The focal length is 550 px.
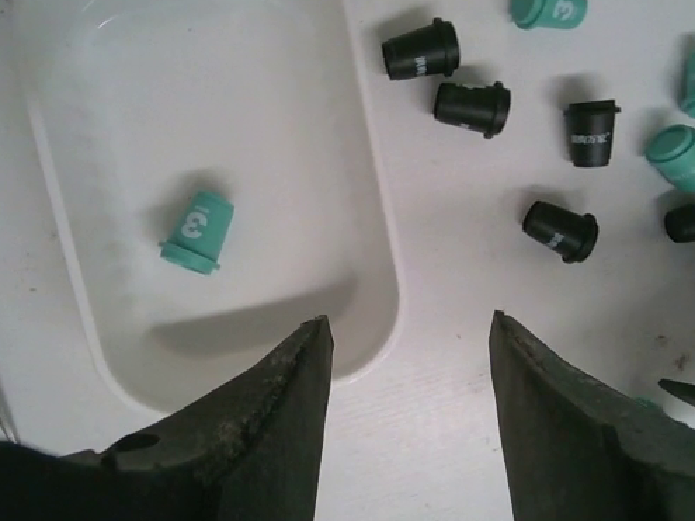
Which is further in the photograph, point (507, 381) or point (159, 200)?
point (159, 200)

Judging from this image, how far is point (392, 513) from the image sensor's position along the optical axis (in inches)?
15.20

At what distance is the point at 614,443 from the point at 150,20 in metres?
0.334

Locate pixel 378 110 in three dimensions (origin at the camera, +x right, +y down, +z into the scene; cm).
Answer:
(2.0, -9.7, 34.9)

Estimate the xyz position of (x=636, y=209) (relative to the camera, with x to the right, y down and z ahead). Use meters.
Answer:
(0.212, -0.037, 0.388)

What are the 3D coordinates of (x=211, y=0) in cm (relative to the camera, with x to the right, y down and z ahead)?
(-8.1, -15.4, 32.2)

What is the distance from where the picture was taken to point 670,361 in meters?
0.409

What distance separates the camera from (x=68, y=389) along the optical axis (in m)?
0.342

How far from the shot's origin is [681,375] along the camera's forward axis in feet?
1.352

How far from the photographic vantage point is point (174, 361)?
1.118 ft

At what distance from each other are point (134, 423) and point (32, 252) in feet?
0.394

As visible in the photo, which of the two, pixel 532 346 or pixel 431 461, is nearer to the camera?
pixel 532 346

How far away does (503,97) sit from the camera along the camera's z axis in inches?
12.94

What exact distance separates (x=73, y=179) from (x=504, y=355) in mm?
255

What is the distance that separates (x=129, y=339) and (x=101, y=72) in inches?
6.08

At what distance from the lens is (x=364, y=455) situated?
1.239ft

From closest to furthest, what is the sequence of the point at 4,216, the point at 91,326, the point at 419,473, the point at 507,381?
the point at 507,381
the point at 91,326
the point at 4,216
the point at 419,473

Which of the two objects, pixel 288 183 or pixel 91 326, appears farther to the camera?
pixel 288 183

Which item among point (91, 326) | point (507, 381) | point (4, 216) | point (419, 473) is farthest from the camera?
point (419, 473)

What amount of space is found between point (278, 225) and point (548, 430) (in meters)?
0.272

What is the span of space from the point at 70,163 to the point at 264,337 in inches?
5.87

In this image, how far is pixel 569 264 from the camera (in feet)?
1.261

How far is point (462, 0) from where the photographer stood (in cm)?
34.9
